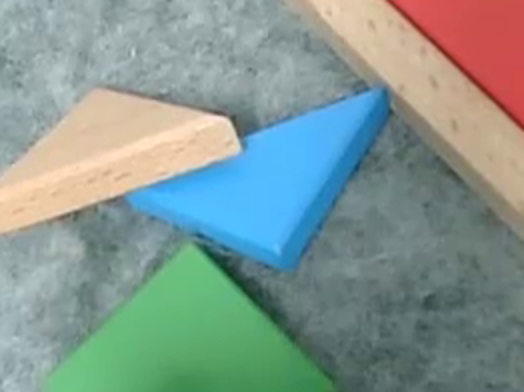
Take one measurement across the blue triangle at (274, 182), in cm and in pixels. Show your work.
Physical span ≈ 2.0 cm
Edge pixels: (250, 134), (307, 248)
Span in pixels = √((307 - 250)² + (248 - 134)²) = 127 px
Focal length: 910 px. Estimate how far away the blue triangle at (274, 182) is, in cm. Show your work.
Distance = focal length × physical span / span in pixels = 910 × 2.0 / 127 = 14.3 cm
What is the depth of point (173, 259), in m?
0.137
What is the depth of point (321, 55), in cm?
14.7
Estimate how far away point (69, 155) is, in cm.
14.1
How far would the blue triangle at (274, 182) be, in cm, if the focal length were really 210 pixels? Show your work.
Distance = focal length × physical span / span in pixels = 210 × 2.0 / 127 = 3.3 cm
